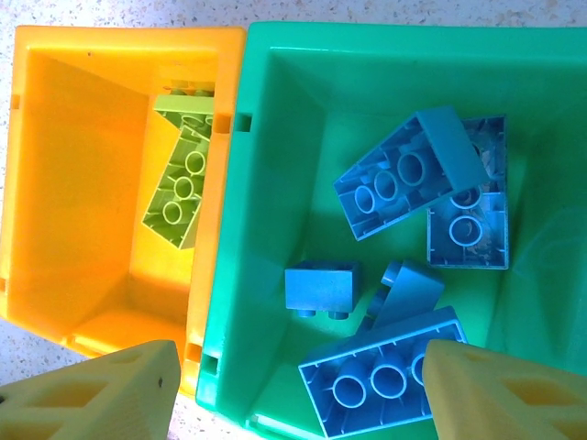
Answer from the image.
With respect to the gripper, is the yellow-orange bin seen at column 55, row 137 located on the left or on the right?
Left, judging by the image.
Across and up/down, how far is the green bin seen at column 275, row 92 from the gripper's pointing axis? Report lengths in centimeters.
The gripper should go 0.9 centimeters left and 5.8 centimeters up.
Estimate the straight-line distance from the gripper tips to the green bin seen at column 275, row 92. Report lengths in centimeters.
9.0 centimeters.
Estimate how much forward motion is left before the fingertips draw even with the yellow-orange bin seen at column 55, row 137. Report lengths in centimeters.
11.2 centimeters in the pointing direction.
